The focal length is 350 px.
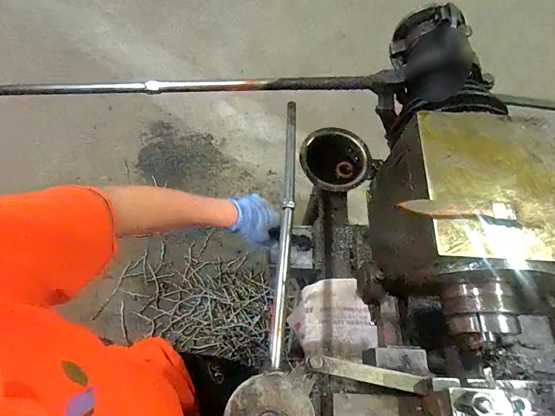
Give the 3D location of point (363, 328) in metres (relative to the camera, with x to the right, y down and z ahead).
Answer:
(0.136, 0.192, 0.549)

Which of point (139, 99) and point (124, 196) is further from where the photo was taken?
point (139, 99)

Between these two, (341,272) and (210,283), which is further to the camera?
(210,283)

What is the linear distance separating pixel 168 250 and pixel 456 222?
1178mm

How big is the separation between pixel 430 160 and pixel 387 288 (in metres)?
0.198

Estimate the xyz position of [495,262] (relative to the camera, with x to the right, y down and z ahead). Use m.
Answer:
(0.208, 0.052, 0.330)

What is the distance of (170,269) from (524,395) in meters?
1.164

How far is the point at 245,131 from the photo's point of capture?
1.579 metres

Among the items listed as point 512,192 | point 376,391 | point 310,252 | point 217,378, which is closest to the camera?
point 512,192

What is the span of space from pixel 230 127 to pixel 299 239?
1.044m

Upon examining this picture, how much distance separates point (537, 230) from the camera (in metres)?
0.338

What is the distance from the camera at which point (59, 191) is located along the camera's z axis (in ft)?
1.116

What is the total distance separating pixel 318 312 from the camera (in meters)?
0.601

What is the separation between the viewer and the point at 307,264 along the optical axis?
0.675 meters

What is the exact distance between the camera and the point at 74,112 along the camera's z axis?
146.6 cm

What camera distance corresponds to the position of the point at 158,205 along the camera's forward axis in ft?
1.608

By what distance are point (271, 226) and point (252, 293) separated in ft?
2.412

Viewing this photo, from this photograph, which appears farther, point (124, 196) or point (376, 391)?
point (124, 196)

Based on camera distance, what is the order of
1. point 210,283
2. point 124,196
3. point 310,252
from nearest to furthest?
point 124,196, point 310,252, point 210,283

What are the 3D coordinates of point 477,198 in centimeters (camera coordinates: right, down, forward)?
(19.9, -1.0, 34.5)

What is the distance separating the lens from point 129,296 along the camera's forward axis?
126.6cm

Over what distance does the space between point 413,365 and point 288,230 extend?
232 mm

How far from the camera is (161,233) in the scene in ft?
4.380
